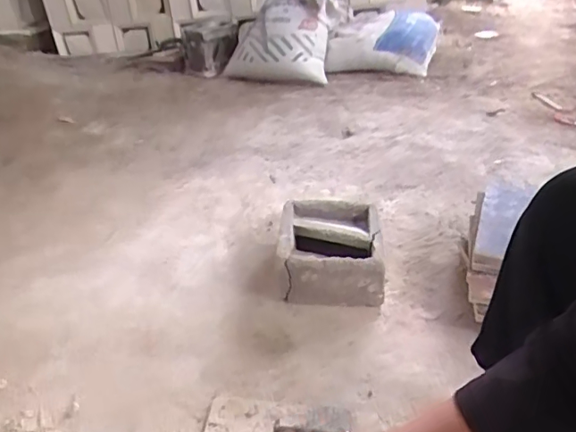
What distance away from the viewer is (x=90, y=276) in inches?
39.27

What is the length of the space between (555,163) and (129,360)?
1145 millimetres

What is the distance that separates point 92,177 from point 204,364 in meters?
0.701

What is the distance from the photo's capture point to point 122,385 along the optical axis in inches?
31.36

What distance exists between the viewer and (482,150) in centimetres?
145.3

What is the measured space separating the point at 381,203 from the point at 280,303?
0.442 meters

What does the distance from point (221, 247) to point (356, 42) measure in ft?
5.449

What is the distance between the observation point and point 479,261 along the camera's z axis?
2.788ft

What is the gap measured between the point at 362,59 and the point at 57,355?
2.073 metres

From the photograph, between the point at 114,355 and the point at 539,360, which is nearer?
the point at 539,360

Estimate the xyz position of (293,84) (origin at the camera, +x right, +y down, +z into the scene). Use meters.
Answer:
(0.024, -0.569, 2.153)

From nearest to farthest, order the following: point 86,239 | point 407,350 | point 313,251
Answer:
point 407,350, point 313,251, point 86,239

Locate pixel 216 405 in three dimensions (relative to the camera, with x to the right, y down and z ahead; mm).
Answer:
(-107, 284, 758)

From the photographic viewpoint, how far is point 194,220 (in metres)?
1.170

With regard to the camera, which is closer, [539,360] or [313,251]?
[539,360]

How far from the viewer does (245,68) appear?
2345mm

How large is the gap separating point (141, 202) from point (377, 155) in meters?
0.669

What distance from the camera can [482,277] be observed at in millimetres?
842

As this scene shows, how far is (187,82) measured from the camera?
2.139 metres

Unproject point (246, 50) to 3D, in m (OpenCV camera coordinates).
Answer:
(-0.200, -0.793, 2.392)

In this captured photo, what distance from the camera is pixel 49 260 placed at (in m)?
1.021

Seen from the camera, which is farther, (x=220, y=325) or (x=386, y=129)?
(x=386, y=129)

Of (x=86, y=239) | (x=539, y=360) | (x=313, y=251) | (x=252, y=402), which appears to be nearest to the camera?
(x=539, y=360)
